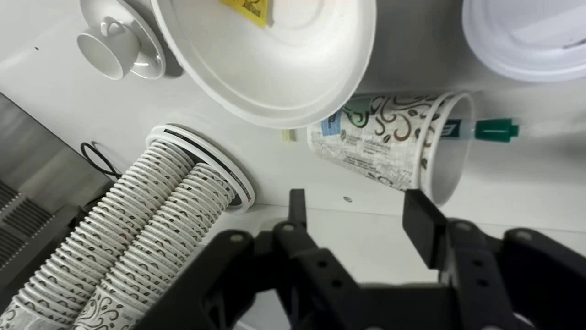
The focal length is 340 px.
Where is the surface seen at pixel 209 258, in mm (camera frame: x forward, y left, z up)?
(105, 27, -29)

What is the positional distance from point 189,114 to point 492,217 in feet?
1.422

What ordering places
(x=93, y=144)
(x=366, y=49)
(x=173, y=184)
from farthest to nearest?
1. (x=93, y=144)
2. (x=173, y=184)
3. (x=366, y=49)

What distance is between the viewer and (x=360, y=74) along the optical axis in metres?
0.187

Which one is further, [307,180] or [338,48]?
[307,180]

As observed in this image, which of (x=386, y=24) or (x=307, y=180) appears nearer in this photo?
(x=386, y=24)

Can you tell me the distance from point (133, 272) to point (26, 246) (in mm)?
776

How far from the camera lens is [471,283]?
0.087m

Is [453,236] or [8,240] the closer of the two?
[453,236]

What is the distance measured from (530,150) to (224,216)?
1.885 ft

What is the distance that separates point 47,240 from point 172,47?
1056mm

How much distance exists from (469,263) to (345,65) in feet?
0.434

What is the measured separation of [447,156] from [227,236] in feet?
0.697

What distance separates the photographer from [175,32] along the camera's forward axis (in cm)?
23.9

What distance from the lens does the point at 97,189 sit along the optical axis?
1.175 m

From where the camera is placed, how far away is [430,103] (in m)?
0.241

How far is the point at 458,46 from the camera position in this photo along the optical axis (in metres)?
0.240

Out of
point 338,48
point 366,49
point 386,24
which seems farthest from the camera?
point 386,24

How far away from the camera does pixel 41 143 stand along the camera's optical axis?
3.540 ft

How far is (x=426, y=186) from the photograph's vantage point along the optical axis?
0.242 metres

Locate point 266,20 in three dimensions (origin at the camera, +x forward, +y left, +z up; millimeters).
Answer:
(254, 22, 111)

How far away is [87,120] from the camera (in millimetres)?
808

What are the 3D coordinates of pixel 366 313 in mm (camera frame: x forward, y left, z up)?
(75, -16, -33)
